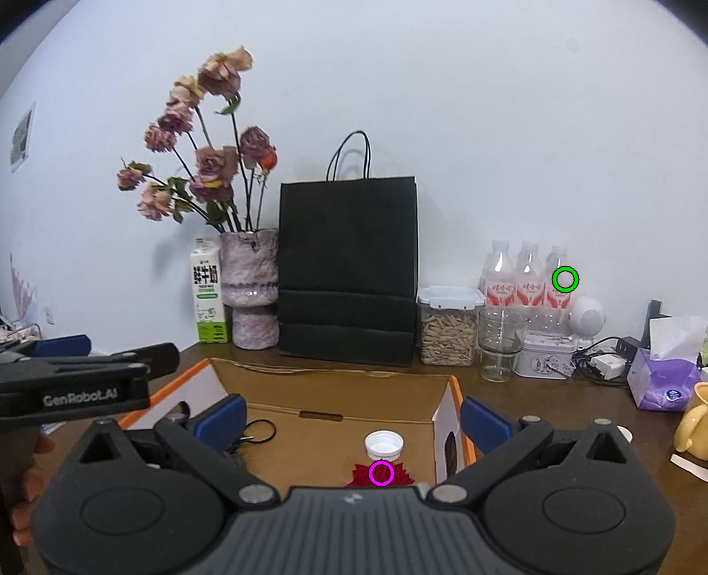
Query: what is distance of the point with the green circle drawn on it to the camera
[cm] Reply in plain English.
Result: The camera's distance to the point with the green circle drawn on it comes out to 53.8 centimeters.
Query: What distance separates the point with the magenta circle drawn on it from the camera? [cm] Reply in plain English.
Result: The depth at the point with the magenta circle drawn on it is 26.9 centimeters.
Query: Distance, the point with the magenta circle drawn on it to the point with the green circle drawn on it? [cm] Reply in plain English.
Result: The point with the green circle drawn on it lies at a distance from the point with the magenta circle drawn on it of about 51.4 centimeters.
